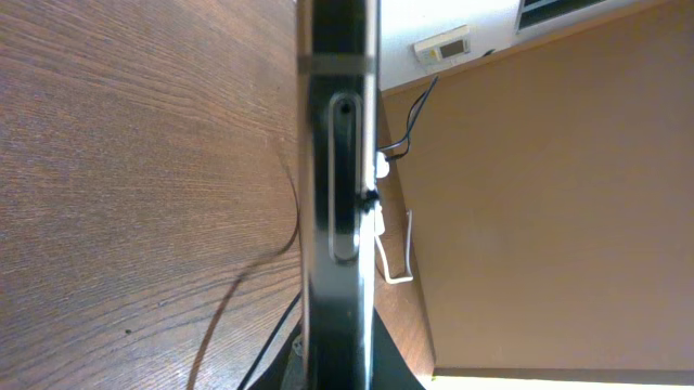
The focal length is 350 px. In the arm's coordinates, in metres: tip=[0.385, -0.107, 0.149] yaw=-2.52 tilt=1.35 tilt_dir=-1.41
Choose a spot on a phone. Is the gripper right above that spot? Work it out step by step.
Phone: at (341, 317)
Spot straight below the gripper: (8, 363)
Offset right in the image ~ -0.034 m (measured parallel to the ground, though from here the point appears right of the landing spot)
Offset up in the image ~ -0.010 m (measured parallel to the ground, though from here the point appears above the landing spot)
Image right, in the arm's axes = (cos(yaw), sin(yaw)) = (cos(-2.52), sin(-2.52)) = (-0.813, -0.582)
Image up, in the arm's axes = (-sin(yaw), cos(yaw)) = (0.582, -0.813)
Move = offset right * image right + offset up * image up = -0.034 * (-0.813, -0.582) + (-0.010) * (0.582, -0.813) = (0.022, 0.028) m
Target = tip + move = (0.385, -0.107) + (0.022, 0.028) = (0.407, -0.079) m
Distance to move = sqrt(0.022**2 + 0.028**2) = 0.036 m
Lined up (within 0.02 m)? 0.036 >= 0.02, so no
